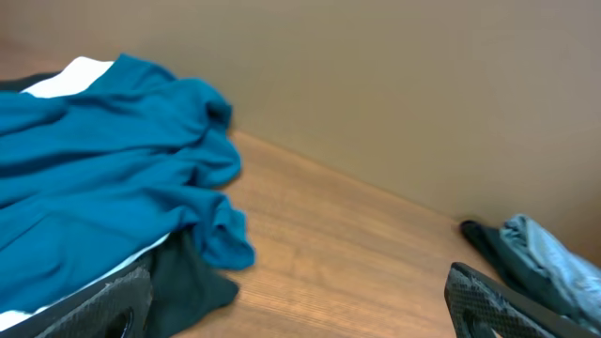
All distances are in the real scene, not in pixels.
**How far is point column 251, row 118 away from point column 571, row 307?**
0.641 m

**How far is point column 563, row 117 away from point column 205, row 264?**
0.677 m

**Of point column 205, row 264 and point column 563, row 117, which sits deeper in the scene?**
Point column 563, row 117

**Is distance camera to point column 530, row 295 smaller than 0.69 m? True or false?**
True

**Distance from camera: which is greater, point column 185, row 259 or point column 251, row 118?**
Point column 251, row 118

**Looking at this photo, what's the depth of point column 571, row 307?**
0.492 m

